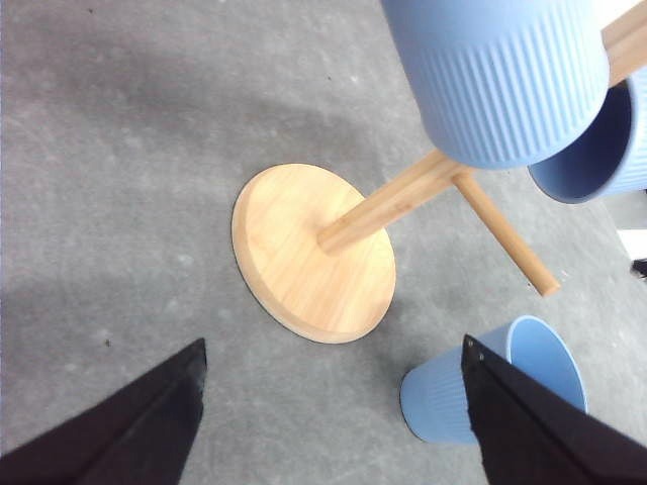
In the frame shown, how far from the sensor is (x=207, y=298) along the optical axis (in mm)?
298

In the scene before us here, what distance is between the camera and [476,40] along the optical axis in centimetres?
16.2

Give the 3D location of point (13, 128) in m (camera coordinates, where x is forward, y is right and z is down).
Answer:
(0.269, -0.189, -0.066)

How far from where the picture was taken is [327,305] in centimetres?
33.9

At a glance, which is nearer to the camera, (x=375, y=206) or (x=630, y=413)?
(x=375, y=206)

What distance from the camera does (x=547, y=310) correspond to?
55.8 centimetres

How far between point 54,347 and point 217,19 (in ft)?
1.032

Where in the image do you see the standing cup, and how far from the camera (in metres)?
[445,404], 0.319 metres

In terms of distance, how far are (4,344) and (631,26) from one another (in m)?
0.322

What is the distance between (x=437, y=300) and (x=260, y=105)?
0.795ft

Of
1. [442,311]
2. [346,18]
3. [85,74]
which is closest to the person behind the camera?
[85,74]

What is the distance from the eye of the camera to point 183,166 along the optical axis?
0.330 m

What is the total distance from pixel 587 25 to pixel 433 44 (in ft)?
0.195

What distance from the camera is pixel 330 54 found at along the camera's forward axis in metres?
0.505

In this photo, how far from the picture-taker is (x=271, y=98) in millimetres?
416

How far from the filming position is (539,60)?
168 mm

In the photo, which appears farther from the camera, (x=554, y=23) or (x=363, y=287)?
(x=363, y=287)

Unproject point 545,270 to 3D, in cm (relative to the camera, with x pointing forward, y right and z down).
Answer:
(23.1, 10.4, 1.4)
